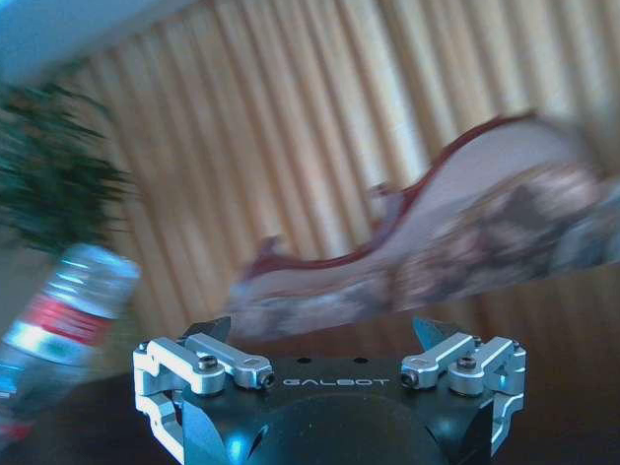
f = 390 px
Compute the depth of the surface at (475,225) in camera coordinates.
about 137.4 cm
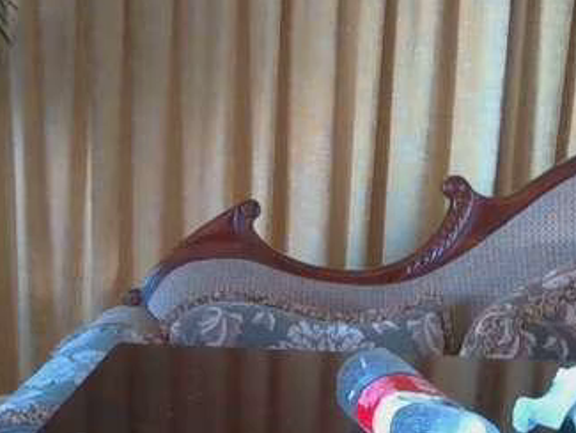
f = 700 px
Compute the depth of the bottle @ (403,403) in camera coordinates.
about 47.5 cm
